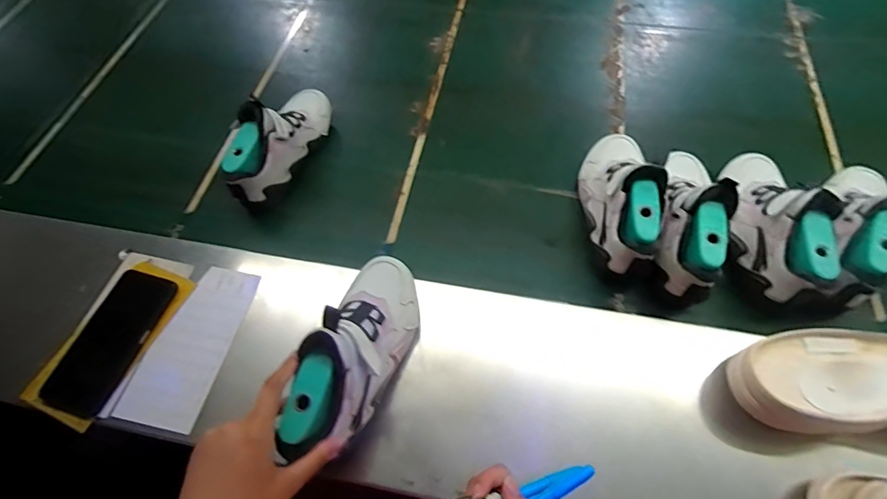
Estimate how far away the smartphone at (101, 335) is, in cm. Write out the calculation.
Edge pixels: (157, 276), (63, 411)
Physical size across the view: about 19.7 cm
Size in pixels = sqrt((157 - 63)^2 + (411 - 276)^2) = 165 px
Focal length: about 450 px
Distance from the camera = focal length * physical size / size in pixels = 450 * 19.7 / 165 = 53.7 cm
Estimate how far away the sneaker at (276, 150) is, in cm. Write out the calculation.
Edge pixels: (318, 89), (234, 197)
Physical size across the view: about 19.6 cm
Size in pixels = sqrt((318 - 234)^2 + (197 - 89)^2) = 137 px
Distance from the camera = focal length * physical size / size in pixels = 450 * 19.6 / 137 = 64.4 cm
